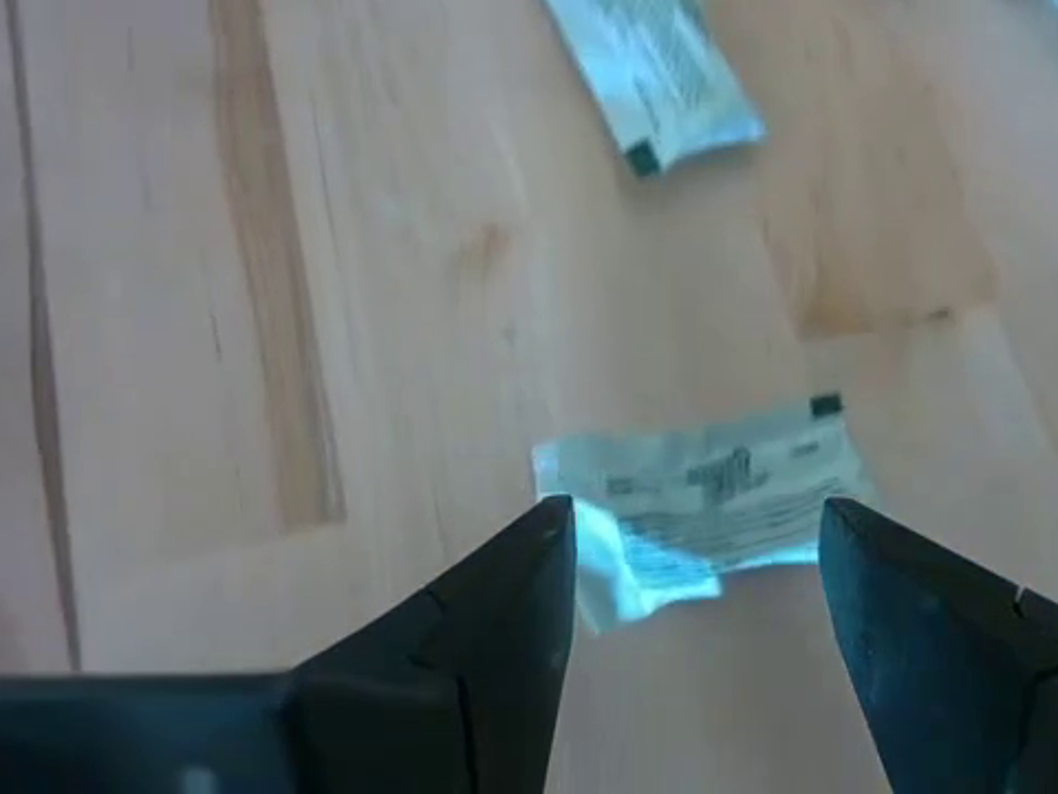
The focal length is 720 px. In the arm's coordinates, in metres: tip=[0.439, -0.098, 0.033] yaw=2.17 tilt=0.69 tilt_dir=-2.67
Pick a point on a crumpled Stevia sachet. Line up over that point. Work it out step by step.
Crumpled Stevia sachet: pixel (702, 501)
Where the gripper would land: (690, 539)
Offset right in the image ≈ 0.002 m
Offset up in the image ≈ 0.007 m
Image right, in the arm's axes = (cos(yaw), sin(yaw)) = (cos(2.17), sin(2.17)) = (-0.564, 0.826)
Image up, in the arm's axes = (-sin(yaw), cos(yaw)) = (-0.826, -0.564)
Move = offset right · image right + offset up · image up = 0.002 · (-0.564, 0.826) + 0.007 · (-0.826, -0.564) = (-0.007, -0.002) m
New position = tip + move = (0.439, -0.098) + (-0.007, -0.002) = (0.432, -0.100) m
Distance to move = √((-0.007)² + (-0.002)²) = 0.007 m
Lined up already (within 0.02 m)? 0.007 < 0.02, so yes
